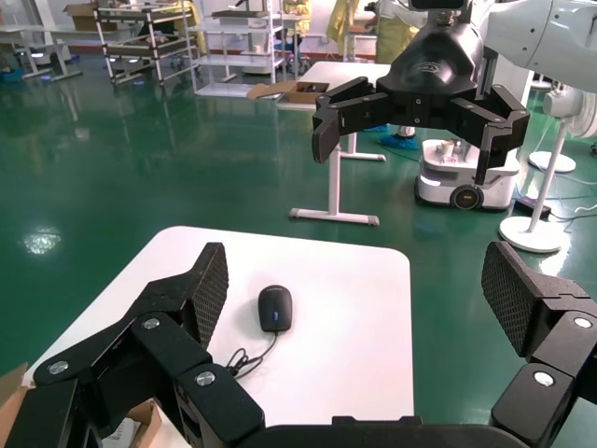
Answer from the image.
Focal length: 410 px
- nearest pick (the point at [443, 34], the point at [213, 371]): point at [213, 371]
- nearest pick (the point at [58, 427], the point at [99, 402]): point at [58, 427]
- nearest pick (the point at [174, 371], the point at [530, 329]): point at [174, 371]
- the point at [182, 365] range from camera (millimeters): 92
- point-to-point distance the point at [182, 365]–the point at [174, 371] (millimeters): 2
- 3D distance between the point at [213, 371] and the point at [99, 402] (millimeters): 32
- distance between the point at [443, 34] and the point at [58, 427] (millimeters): 347
